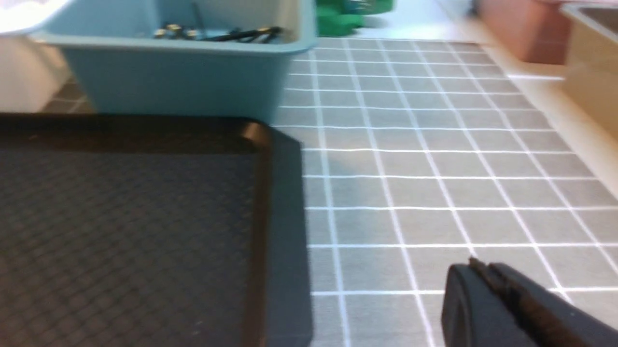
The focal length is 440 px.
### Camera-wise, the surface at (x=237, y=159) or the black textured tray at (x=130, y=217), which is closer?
the black textured tray at (x=130, y=217)

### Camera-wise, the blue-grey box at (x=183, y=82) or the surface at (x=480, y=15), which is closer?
the blue-grey box at (x=183, y=82)

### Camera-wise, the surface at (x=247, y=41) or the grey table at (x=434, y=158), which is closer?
the grey table at (x=434, y=158)

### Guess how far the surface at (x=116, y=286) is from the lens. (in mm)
264 mm

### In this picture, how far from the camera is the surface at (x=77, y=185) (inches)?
13.1 in

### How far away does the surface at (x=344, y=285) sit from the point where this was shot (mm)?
281 mm

